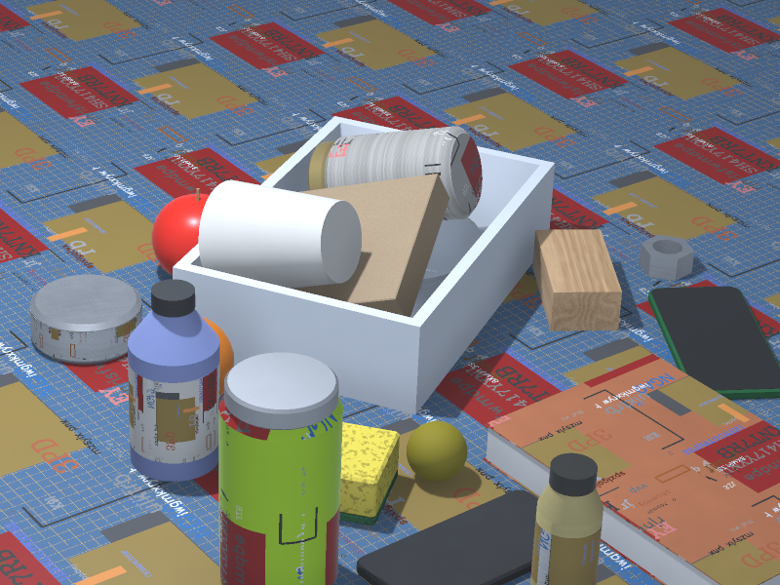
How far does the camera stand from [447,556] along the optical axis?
4.806ft

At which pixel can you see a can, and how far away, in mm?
(85, 318), 1664 mm

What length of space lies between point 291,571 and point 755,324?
515 mm

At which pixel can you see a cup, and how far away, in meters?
(279,235), 1.628 meters

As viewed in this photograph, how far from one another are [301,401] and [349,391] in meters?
0.287

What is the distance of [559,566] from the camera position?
4.632 ft

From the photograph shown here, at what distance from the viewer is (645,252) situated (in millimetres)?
1826

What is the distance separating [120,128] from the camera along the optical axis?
2.036 meters

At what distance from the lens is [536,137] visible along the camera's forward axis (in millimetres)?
2051

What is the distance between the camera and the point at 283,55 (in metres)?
2.196

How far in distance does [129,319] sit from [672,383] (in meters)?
0.410

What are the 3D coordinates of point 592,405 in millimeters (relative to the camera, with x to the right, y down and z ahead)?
(146, 81, 1593)

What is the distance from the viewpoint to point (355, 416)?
1.624 metres

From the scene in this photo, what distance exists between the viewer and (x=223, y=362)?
159.7 cm

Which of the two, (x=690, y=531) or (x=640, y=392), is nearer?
(x=690, y=531)

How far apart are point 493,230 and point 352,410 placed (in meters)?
0.199

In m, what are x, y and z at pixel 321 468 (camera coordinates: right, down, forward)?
(-0.043, 0.110, 1.376)

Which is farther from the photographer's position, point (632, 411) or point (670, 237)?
point (670, 237)

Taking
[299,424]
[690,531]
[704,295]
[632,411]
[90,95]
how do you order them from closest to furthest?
[299,424], [690,531], [632,411], [704,295], [90,95]
